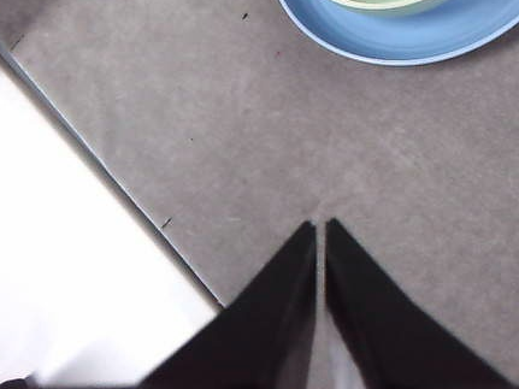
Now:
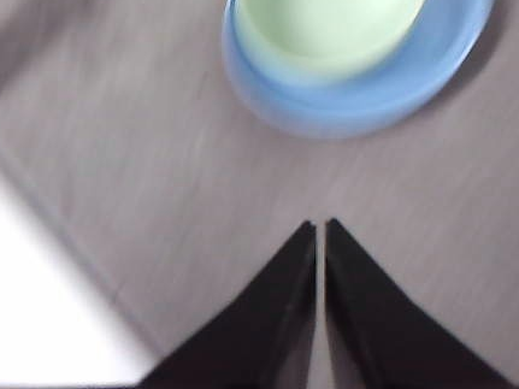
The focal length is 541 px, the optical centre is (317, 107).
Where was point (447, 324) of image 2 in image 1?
[514, 284]
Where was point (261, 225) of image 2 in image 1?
[311, 170]
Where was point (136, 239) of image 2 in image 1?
[180, 178]
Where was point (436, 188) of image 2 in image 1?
[507, 136]
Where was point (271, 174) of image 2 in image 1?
[322, 115]
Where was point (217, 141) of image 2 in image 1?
[263, 78]
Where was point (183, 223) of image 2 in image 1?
[228, 164]
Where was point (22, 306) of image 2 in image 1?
[66, 241]
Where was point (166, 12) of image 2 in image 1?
out of view
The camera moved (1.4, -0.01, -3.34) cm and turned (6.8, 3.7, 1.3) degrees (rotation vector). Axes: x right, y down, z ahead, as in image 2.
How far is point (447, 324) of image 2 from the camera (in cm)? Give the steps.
In image 1: (514, 284)
Lens distortion: small
With the camera's turn undone = (514, 284) rotated by (-6.8, -3.7, -1.3) degrees = (488, 349)
Parallax in x = 488 − 447 = 41 px
Pixels from centre = 488 − 317 = 171 px
Depth = (focal length × move right − pixels from centre × move ahead) / parallax = (541 × 1.4 − 171 × (-3.34)) / 41 = (757.4 − (-571.14)) / 41 = 1328.54 / 41 = 32.4 cm
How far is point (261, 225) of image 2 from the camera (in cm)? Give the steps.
In image 1: (311, 170)
Lens distortion: small
With the camera's turn undone = (311, 170) rotated by (-6.8, -3.7, -1.3) degrees = (278, 237)
Parallax in x = 278 − 261 = 17 px
Pixels from centre = 278 − 317 = -39 px
Depth = (focal length × move right − pixels from centre × move ahead) / parallax = (541 × 1.4 − (-39) × (-3.34)) / 17 = (757.4 − 130.26) / 17 = 627.14 / 17 = 36.9 cm
